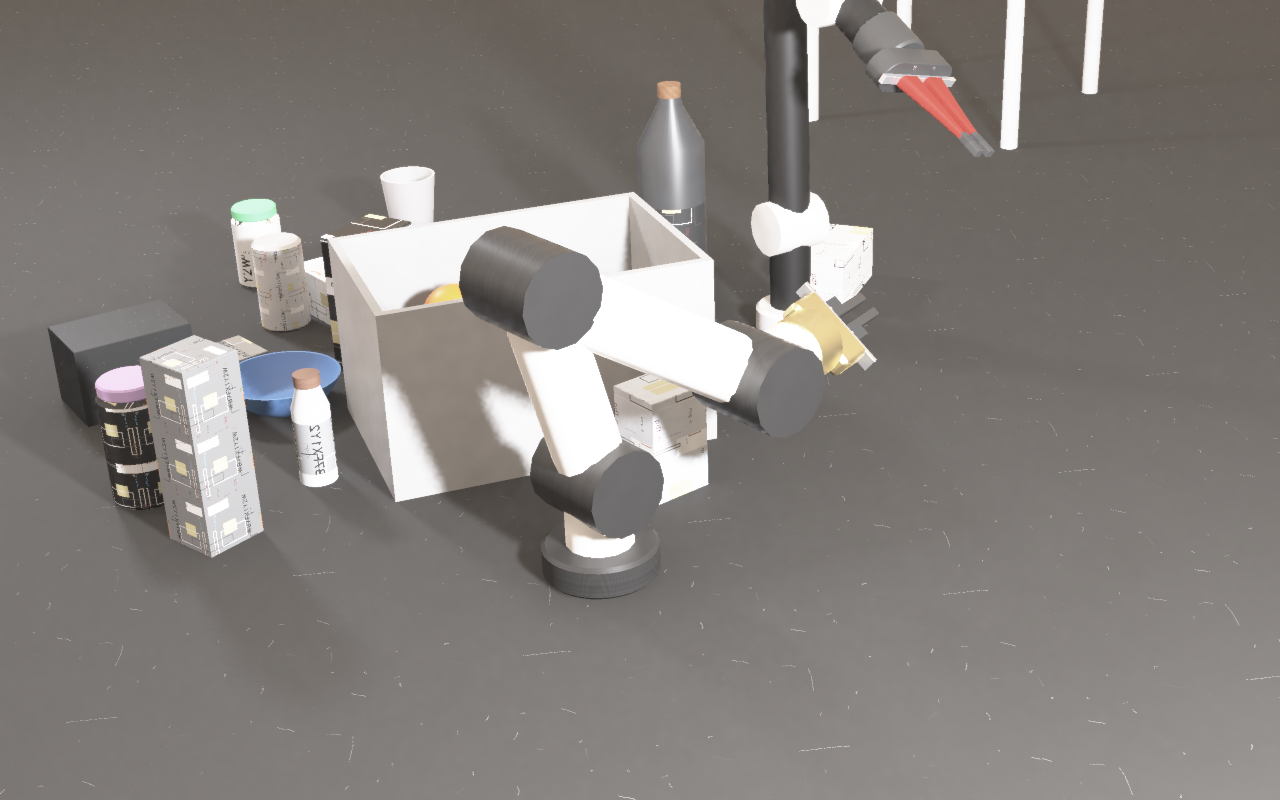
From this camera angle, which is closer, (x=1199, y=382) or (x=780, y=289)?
(x=1199, y=382)

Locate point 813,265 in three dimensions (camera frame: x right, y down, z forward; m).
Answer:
(0.232, -0.180, 2.380)

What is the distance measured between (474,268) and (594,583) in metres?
0.34

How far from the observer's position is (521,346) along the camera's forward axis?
1.63m

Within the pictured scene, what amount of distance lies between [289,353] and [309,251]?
483 millimetres

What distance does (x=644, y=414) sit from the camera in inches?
74.16

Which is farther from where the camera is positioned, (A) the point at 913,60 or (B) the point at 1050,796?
(A) the point at 913,60

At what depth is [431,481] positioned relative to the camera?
1956 millimetres

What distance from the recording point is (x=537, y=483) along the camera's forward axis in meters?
1.76

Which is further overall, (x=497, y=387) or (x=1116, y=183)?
(x=1116, y=183)

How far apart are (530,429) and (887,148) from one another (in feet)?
4.21

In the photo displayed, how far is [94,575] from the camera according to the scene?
183.1cm

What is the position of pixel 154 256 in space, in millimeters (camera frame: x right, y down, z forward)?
(-733, -217, 2691)

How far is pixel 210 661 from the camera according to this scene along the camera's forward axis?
5.503ft

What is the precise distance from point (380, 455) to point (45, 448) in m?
0.43

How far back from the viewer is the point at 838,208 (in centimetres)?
277.0

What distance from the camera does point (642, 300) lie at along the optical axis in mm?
1655
